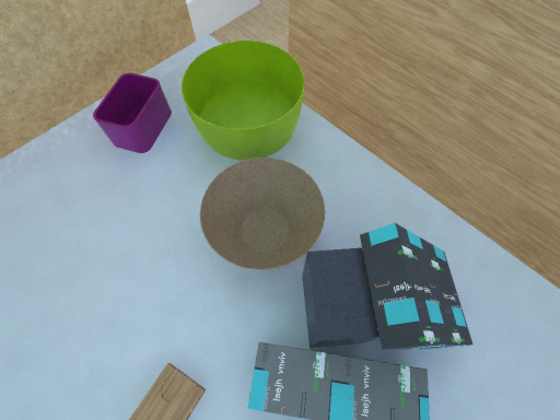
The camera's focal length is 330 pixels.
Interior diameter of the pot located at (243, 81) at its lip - 19.6 centimetres
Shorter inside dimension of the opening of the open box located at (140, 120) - 6.8 centimetres
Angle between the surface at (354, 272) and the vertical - 90 degrees
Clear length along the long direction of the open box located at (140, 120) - 10.6 centimetres
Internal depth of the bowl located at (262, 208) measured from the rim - 7.4 centimetres
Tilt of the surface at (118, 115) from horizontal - 90 degrees
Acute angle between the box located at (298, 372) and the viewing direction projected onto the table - 81 degrees
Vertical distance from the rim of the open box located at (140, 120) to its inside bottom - 6.4 centimetres
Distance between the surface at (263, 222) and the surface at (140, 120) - 26.2 centimetres
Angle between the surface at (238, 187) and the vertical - 33 degrees
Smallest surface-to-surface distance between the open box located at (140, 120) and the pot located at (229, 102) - 5.0 centimetres
